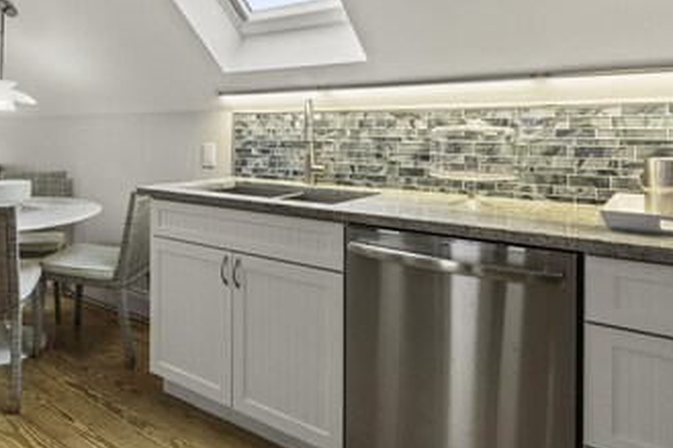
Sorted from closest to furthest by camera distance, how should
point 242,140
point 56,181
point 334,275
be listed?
point 334,275 < point 242,140 < point 56,181

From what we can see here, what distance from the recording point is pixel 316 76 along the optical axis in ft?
8.73

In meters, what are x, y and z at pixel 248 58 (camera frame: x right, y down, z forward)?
(-0.43, -0.81, 2.81)

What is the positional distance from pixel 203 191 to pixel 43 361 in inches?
48.1

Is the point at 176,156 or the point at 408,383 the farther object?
the point at 176,156

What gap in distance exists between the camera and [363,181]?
272 cm

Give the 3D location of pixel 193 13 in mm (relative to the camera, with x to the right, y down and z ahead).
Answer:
(-657, -971, 2587)

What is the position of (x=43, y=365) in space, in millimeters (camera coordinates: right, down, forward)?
(-1394, 675, 2745)

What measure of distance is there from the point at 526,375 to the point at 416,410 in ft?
1.15

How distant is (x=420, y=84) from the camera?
2.50 meters

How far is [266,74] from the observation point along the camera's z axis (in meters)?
2.75

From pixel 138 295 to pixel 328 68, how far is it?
1.85m

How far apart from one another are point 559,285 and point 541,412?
1.10 feet

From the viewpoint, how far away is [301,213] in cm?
200

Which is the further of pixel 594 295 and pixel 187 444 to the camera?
pixel 187 444

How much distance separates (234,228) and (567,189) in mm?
1179

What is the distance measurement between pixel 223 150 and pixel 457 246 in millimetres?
1718

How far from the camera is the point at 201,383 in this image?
239 cm

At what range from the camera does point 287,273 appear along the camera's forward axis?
209 cm

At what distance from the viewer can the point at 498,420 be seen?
1.78 m

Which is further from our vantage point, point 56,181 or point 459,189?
point 56,181

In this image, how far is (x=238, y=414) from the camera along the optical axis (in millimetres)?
2373

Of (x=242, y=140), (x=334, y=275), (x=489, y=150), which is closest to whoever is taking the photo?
(x=334, y=275)
